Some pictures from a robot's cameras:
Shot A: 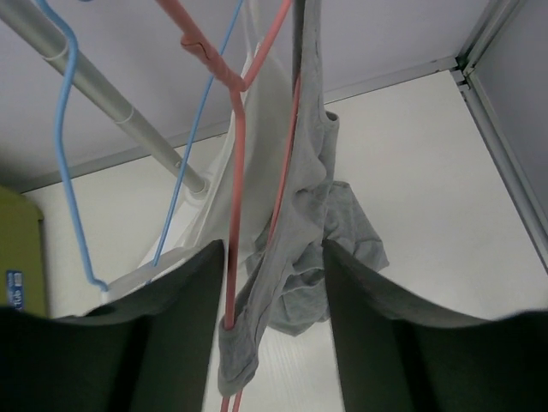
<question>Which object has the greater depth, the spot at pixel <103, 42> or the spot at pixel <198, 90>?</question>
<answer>the spot at pixel <198, 90></answer>
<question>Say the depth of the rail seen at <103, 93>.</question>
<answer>26.5 cm</answer>
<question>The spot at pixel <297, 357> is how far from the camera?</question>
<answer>46.9 cm</answer>
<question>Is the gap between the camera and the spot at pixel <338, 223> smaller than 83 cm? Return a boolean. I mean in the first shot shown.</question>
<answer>true</answer>
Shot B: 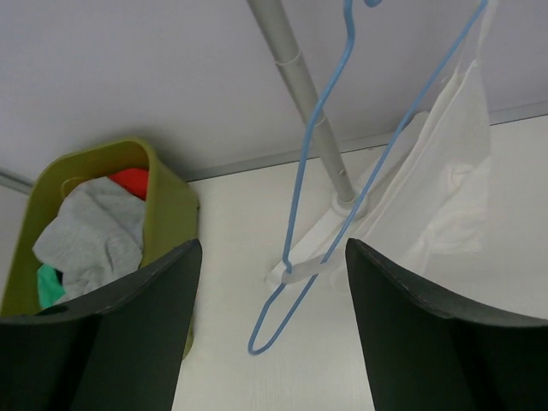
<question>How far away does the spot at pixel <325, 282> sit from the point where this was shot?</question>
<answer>52.2 cm</answer>
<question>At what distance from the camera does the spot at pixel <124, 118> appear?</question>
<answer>53.7 cm</answer>
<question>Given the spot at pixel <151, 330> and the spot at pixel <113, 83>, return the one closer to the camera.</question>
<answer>the spot at pixel <151, 330></answer>
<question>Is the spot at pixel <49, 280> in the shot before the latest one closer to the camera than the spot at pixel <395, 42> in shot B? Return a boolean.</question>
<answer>false</answer>
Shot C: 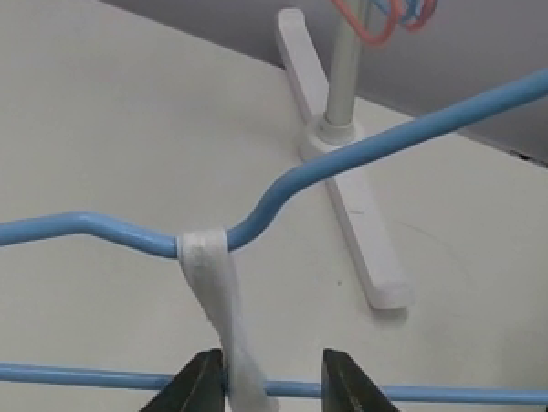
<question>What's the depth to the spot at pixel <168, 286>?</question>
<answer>56.4 cm</answer>
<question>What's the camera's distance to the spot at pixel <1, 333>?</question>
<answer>52.1 cm</answer>
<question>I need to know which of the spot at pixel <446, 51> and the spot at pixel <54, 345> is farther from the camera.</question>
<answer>the spot at pixel <446, 51></answer>
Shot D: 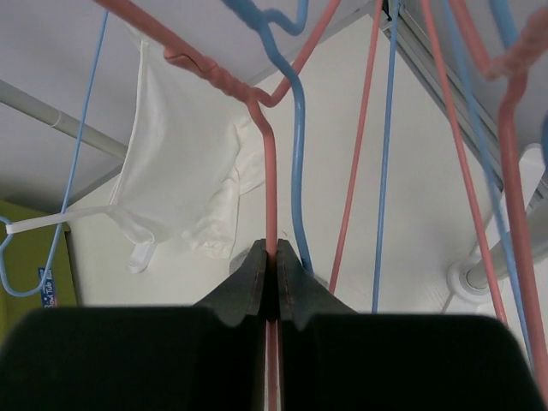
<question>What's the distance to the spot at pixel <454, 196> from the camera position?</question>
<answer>45.8 cm</answer>
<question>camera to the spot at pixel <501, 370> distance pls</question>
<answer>3.0 cm</answer>
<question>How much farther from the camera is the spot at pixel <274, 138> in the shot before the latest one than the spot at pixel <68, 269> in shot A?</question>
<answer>14.3 cm</answer>
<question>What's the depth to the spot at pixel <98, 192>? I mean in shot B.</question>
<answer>54.6 cm</answer>
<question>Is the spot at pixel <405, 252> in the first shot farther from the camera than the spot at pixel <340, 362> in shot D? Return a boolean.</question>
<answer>true</answer>
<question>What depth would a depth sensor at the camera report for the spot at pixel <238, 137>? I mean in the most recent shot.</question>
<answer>61.7 cm</answer>
